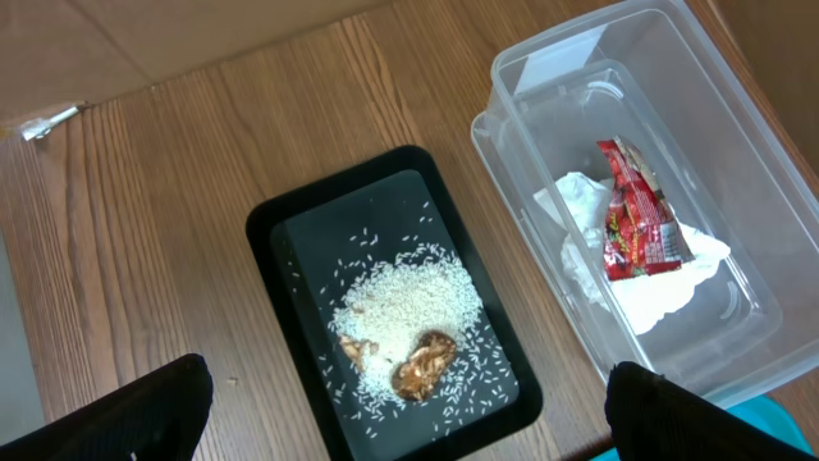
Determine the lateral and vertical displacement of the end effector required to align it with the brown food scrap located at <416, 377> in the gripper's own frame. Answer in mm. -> Move 5 millimetres right and 214 millimetres down.
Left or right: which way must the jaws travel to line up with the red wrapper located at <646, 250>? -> Right, that's it.
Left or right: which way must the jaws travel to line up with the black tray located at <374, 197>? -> Left, that's it.
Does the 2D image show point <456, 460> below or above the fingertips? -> Point <456, 460> appears below the fingertips in the 2D image.
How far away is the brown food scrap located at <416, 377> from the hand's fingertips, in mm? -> That's about 301 millimetres.
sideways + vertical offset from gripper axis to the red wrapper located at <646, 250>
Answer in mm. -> Move 205 millimetres right and 100 millimetres down.
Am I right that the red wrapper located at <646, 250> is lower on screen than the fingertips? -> No.
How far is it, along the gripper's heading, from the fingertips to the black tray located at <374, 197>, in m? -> Approx. 0.324 metres.
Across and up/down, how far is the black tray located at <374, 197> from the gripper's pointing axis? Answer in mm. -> Move the gripper 38 millimetres left and 82 millimetres down.
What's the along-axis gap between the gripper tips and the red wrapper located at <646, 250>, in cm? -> About 24.5 centimetres.
